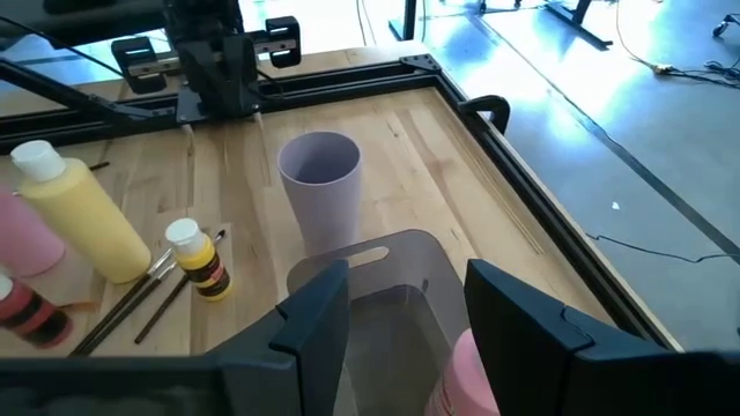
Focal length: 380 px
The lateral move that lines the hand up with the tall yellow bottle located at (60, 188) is 27 centimetres left.
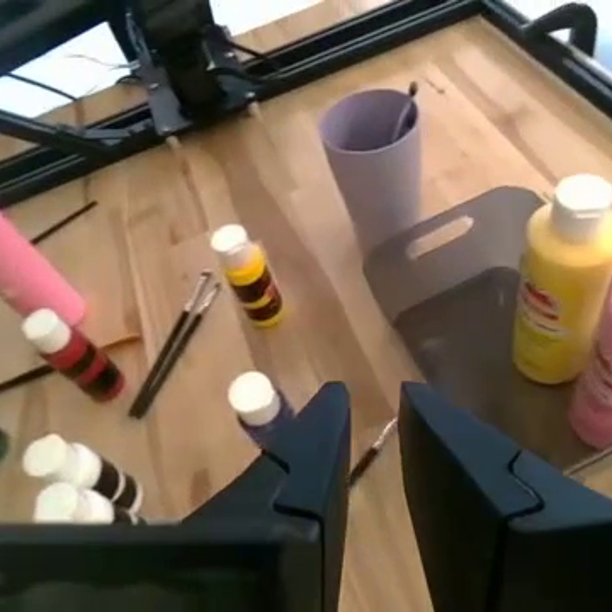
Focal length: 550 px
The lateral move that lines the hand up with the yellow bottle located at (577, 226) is 11 centimetres right.
